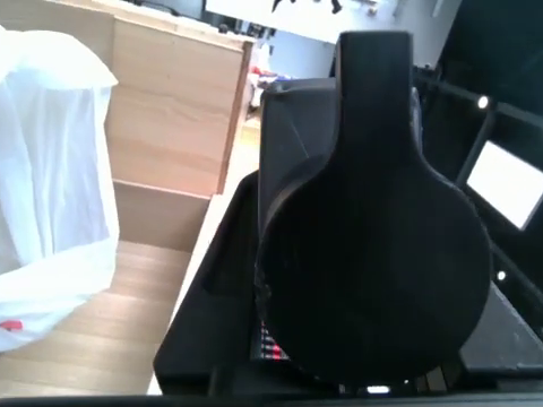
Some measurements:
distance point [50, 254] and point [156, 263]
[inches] around 13 inches
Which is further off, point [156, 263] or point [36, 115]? point [156, 263]
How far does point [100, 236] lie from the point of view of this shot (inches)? around 19 inches
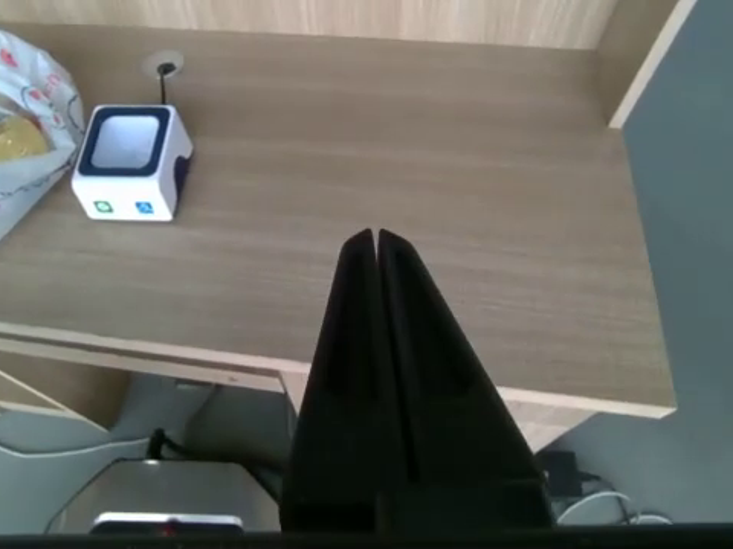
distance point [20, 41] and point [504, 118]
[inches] around 23 inches
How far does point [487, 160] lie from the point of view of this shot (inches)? around 23 inches
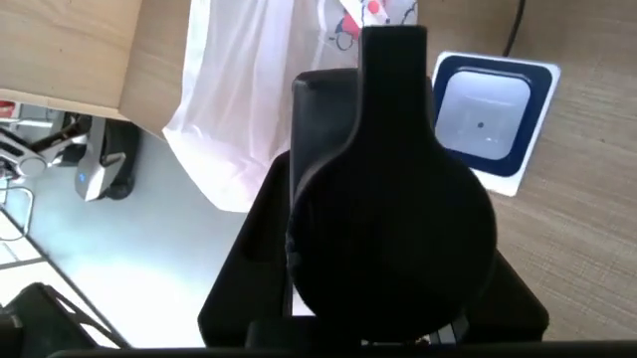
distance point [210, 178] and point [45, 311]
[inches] around 15 inches
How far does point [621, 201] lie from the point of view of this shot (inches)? around 11 inches
